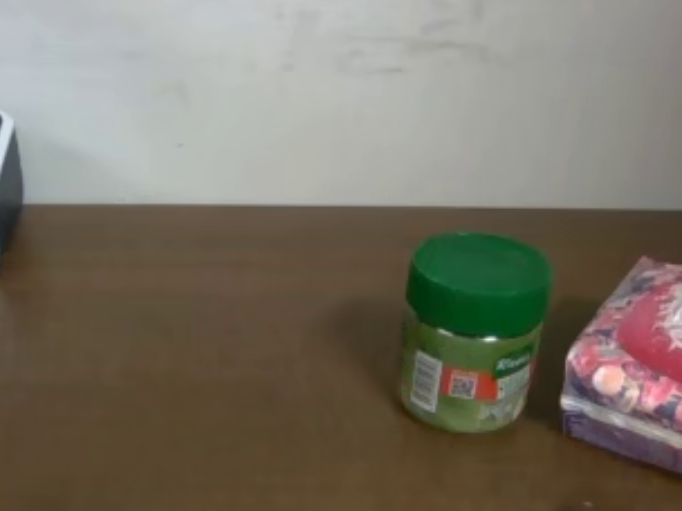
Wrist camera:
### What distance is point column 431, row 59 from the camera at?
58.8cm

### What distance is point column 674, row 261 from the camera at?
56.4cm

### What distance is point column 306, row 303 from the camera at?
48.1cm

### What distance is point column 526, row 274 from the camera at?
35.0cm

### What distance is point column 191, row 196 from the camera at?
62.2cm

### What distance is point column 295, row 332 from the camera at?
44.7cm

